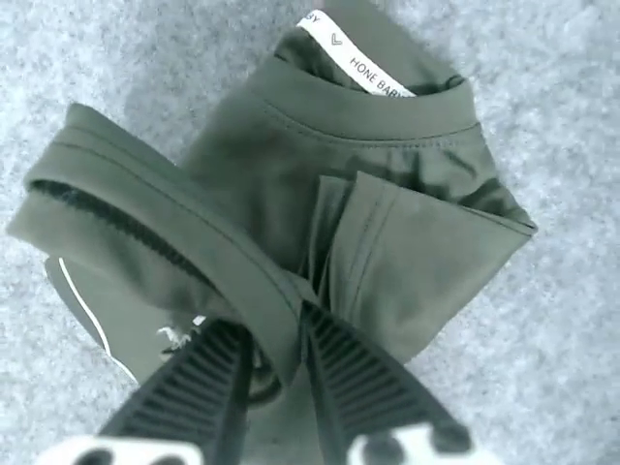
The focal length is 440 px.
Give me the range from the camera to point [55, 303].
218mm.

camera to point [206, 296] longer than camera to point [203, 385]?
Yes.

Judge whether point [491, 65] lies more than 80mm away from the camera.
Yes.

